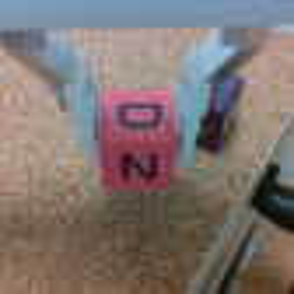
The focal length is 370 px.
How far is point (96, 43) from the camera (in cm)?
31.2
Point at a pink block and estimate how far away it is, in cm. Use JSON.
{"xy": [138, 138], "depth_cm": 17.0}
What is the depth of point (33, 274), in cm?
18.3
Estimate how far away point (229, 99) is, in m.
0.212
